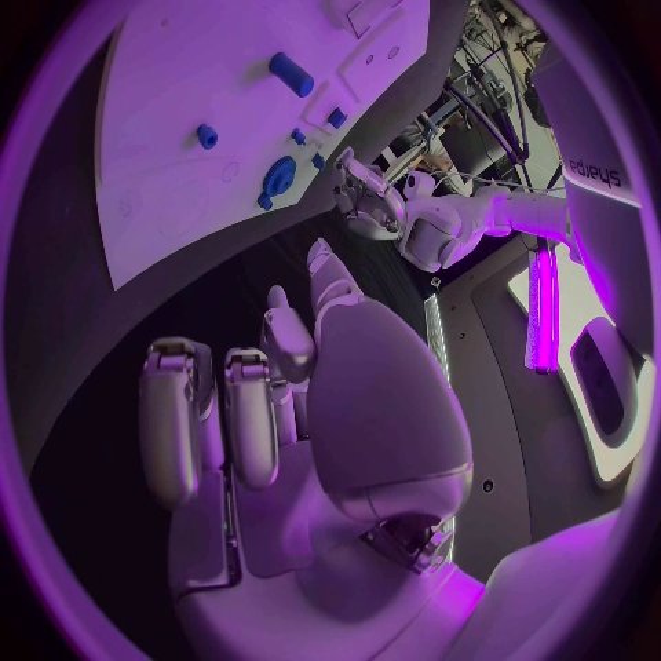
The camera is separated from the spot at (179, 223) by 0.157 m.
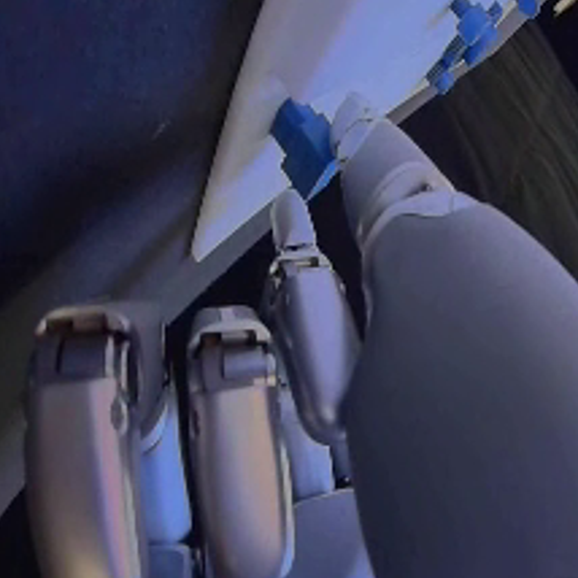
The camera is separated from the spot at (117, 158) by 0.087 m.
